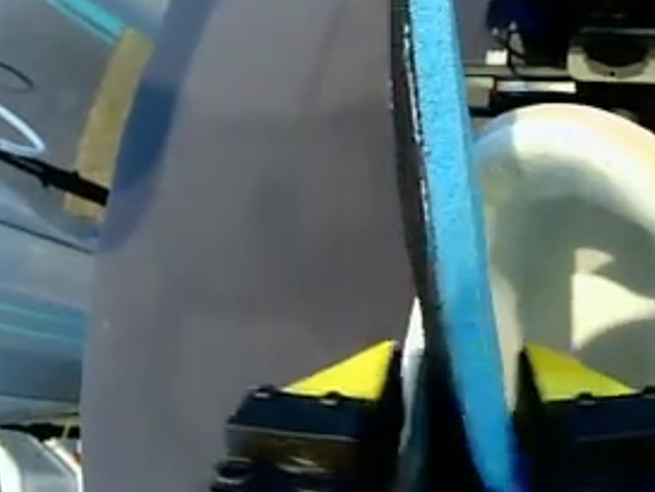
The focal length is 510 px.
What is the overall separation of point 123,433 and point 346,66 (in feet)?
0.951

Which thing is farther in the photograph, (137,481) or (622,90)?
(137,481)

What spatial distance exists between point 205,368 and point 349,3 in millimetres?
235

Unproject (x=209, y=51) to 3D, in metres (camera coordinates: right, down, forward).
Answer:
(-0.094, -0.140, 0.355)

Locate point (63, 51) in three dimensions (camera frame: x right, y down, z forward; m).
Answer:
(-1.263, -0.790, 1.973)

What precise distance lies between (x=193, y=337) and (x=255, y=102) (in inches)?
5.88

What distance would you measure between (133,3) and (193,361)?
1.134 meters

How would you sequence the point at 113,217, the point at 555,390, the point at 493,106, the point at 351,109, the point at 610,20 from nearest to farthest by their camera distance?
1. the point at 555,390
2. the point at 610,20
3. the point at 493,106
4. the point at 351,109
5. the point at 113,217

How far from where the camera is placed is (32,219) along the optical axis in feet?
2.153

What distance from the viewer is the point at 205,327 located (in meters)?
0.293

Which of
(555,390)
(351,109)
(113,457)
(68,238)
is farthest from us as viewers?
(68,238)

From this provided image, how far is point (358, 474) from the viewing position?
0.263 ft

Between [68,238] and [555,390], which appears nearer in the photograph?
[555,390]

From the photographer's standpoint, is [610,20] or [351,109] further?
[351,109]

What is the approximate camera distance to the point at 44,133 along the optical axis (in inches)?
76.82

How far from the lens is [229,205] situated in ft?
0.989

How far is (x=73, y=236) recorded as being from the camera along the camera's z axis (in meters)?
0.727

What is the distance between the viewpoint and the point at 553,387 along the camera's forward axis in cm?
9.1

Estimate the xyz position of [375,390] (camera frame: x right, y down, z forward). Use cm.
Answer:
(0.8, 2.9, 9.8)

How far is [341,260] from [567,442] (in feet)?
0.588

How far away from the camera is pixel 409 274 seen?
225 millimetres

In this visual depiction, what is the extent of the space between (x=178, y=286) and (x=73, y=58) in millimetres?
2201

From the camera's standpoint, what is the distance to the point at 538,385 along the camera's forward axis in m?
0.094
